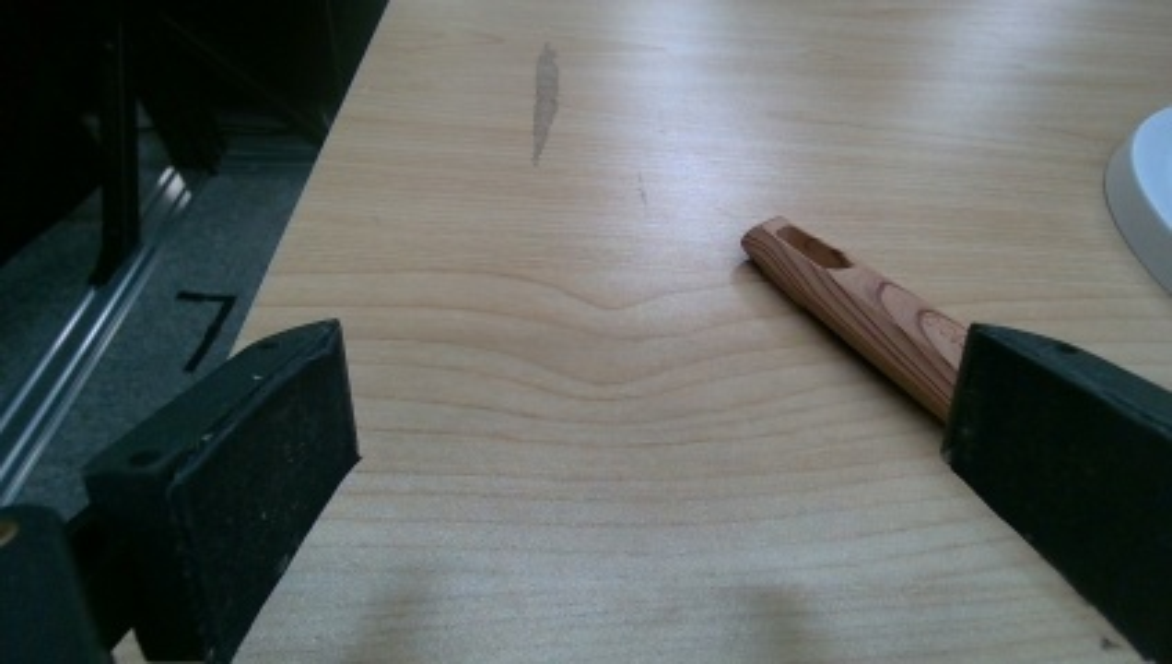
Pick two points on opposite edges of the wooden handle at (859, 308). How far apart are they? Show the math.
Real span: about 1.9 cm
Endpoints: (839, 333), (885, 278)
Span in the image = sqrt((885 - 839)^2 + (333 - 278)^2) = 72 px
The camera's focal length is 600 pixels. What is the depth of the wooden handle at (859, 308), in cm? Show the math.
Distance = focal length * real span / span in the image = 600 * 1.9 / 72 = 15.8 cm
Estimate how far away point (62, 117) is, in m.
1.05
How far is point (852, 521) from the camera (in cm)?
12.5
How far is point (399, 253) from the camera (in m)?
0.17
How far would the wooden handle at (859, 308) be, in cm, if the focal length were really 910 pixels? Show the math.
Distance = focal length * real span / span in the image = 910 * 1.9 / 72 = 24.0 cm
